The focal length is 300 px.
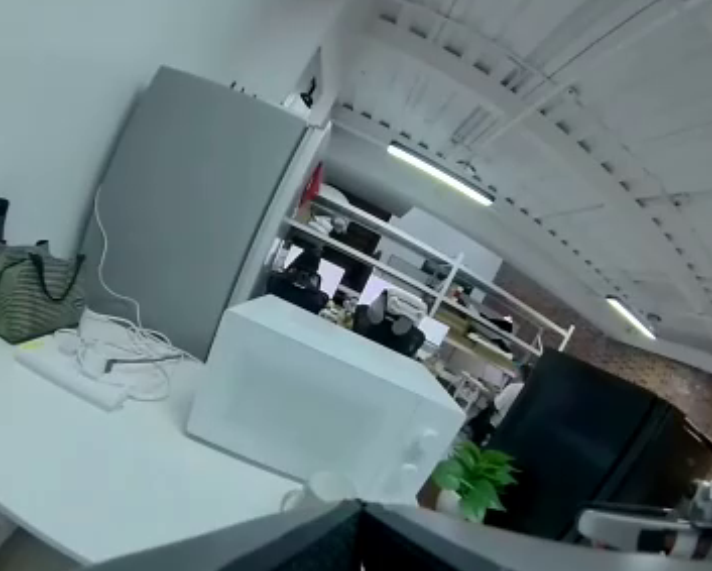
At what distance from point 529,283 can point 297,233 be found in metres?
3.425

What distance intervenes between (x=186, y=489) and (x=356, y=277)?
13.607ft

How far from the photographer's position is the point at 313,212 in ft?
11.664

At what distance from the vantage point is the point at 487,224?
405.3cm

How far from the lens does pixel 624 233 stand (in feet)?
8.549

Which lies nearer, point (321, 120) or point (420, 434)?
point (420, 434)

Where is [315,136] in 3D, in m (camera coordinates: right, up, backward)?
(-0.111, 0.425, -0.855)

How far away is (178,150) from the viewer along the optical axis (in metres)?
0.795

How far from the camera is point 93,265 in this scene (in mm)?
763

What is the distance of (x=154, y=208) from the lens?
0.795m

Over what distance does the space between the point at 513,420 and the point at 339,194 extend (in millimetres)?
3549

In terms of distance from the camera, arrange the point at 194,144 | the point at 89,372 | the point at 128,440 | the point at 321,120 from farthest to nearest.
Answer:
the point at 321,120 → the point at 194,144 → the point at 89,372 → the point at 128,440

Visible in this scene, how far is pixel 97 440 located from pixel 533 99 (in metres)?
2.838

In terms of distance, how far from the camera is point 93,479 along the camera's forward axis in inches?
10.86

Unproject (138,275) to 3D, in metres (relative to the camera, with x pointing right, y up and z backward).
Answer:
(-0.632, 0.055, -0.795)

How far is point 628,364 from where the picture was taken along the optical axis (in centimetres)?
370.7

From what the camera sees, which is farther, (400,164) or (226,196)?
(400,164)

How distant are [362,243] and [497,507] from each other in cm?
493.7

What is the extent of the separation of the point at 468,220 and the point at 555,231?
1124 millimetres

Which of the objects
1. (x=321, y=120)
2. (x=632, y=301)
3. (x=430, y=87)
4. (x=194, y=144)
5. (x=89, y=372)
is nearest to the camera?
(x=89, y=372)

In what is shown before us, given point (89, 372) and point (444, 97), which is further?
point (444, 97)

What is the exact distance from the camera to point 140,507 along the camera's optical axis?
0.276m

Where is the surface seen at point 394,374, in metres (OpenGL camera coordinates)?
(0.071, -0.160, -0.533)
